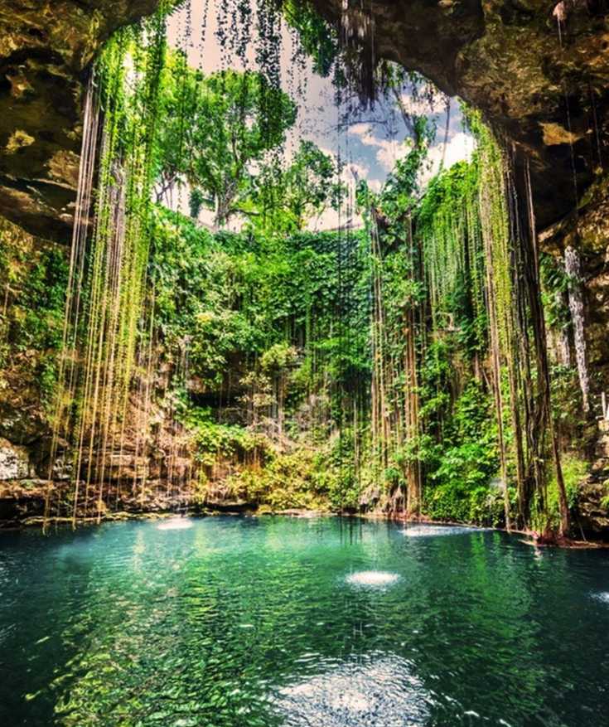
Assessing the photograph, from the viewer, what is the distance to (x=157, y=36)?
21.9 feet

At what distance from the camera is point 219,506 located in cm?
1161

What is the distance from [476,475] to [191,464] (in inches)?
265

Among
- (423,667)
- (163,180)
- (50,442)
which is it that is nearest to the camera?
(423,667)

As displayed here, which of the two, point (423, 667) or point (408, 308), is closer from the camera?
point (423, 667)

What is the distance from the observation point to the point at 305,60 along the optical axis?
251 inches

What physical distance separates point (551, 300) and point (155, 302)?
29.7 ft

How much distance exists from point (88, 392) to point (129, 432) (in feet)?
7.95

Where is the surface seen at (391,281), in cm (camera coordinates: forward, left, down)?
(1245, -236, -223)

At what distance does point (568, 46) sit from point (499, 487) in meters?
6.77

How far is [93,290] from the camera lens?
812 centimetres

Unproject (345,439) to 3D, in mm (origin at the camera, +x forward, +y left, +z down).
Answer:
(12695, -1123, 2109)

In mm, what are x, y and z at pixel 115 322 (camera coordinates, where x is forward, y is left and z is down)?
(8578, 3531, -774)

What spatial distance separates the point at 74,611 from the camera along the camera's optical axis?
4.05m

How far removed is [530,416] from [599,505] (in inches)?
57.9

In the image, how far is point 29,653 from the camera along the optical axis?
3146mm

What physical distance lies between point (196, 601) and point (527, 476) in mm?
4969

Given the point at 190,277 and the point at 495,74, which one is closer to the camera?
the point at 495,74

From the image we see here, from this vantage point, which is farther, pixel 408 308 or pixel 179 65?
pixel 408 308

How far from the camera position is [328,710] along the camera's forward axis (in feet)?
8.16

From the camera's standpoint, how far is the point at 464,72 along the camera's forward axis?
5695mm

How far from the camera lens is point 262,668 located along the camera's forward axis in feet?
9.75

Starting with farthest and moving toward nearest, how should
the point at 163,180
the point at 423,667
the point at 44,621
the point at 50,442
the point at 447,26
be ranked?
the point at 163,180
the point at 50,442
the point at 447,26
the point at 44,621
the point at 423,667
